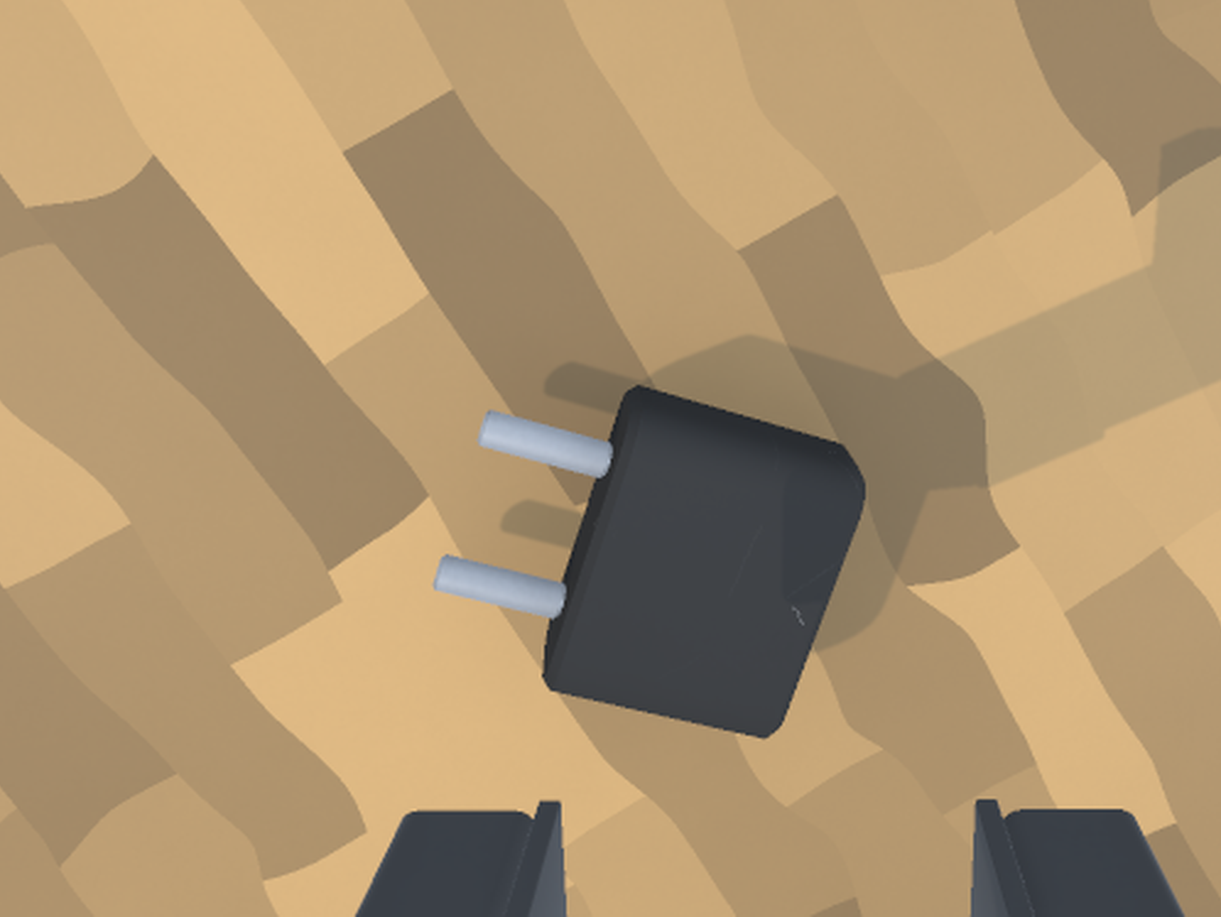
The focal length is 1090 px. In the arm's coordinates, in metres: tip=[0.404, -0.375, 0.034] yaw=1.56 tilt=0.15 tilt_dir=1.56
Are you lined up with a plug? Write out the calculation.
Plug: pixel (682, 560)
Spot straight below the gripper: (716, 642)
Error right in the picture ≈ -0.004 m
Error up in the picture ≈ 0.011 m
Picture right, in the arm's axes = (cos(yaw), sin(yaw)) = (cos(1.56), sin(1.56)) = (0.011, 1.000)
Picture up, in the arm's axes = (-sin(yaw), cos(yaw)) = (-1.000, 0.011)
Move = error right × picture right + error up × picture up = -0.004 × (0.011, 1.000) + 0.011 × (-1.000, 0.011) = (-0.011, -0.004) m
Goal = tip + move = (0.404, -0.375) + (-0.011, -0.004) = (0.393, -0.379) m
Distance to move = √((-0.011)² + (-0.004)²) = 0.012 m
Lined up (within 0.02 m)? 0.012 < 0.02, so yes
